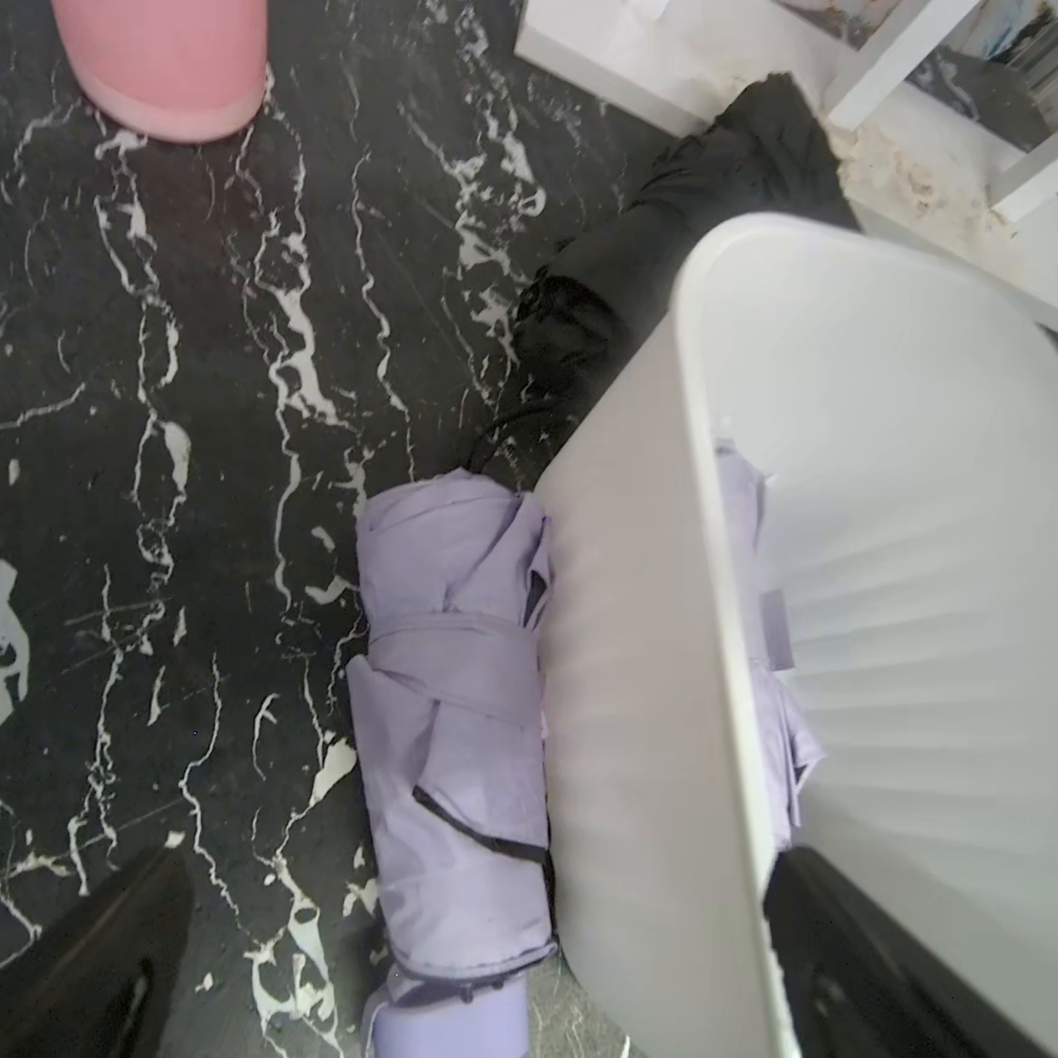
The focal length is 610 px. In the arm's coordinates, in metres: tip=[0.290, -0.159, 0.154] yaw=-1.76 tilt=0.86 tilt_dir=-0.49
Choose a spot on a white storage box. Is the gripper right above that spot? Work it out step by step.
White storage box: pixel (1013, 799)
Where the gripper would land: (371, 821)
Gap right in the picture: about 0.217 m
Gap up in the picture: about 0.004 m
Picture right, in the arm's axes = (cos(yaw), sin(yaw)) = (cos(-1.76), sin(-1.76)) = (-0.188, -0.982)
Picture up, in the arm's axes = (-sin(yaw), cos(yaw)) = (0.982, -0.188)
Move = gap right * picture right + gap up * picture up = 0.217 * (-0.188, -0.982) + 0.004 * (0.982, -0.188) = (-0.037, -0.214) m
New position = tip + move = (0.290, -0.159) + (-0.037, -0.214) = (0.253, -0.373) m
Distance to move = sqrt((-0.037)^2 + (-0.214)^2) = 0.217 m
Lined up (within 0.02 m)? 0.217 >= 0.02, so no
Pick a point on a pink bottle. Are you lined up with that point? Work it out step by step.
Pink bottle: pixel (163, 58)
Where the gripper would land: (371, 821)
Gap right in the picture: about -0.097 m
Gap up in the picture: about 0.260 m
Picture right, in the arm's axes = (cos(yaw), sin(yaw)) = (cos(-1.76), sin(-1.76)) = (-0.188, -0.982)
Picture up, in the arm's axes = (-sin(yaw), cos(yaw)) = (0.982, -0.188)
Move = gap right * picture right + gap up * picture up = -0.097 * (-0.188, -0.982) + 0.260 * (0.982, -0.188) = (0.274, 0.046) m
New position = tip + move = (0.290, -0.159) + (0.274, 0.046) = (0.564, -0.113) m
Distance to move = sqrt(0.274^2 + 0.046^2) = 0.278 m
Lined up (within 0.02 m)? 0.278 >= 0.02, so no
